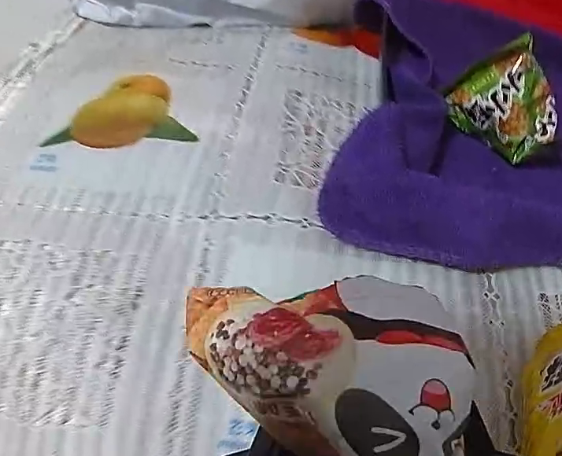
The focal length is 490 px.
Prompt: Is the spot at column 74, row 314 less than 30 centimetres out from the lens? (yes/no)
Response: yes

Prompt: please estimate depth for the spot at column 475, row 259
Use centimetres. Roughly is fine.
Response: Looks like 19 centimetres.

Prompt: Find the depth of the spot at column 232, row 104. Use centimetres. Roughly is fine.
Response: It's roughly 26 centimetres from the lens.

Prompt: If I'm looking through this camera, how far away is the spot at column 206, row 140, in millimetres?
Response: Somewhere near 244 millimetres.

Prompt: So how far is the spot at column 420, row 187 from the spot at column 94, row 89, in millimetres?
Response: Somewhere around 204 millimetres.

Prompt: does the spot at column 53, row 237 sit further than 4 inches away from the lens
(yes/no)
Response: yes

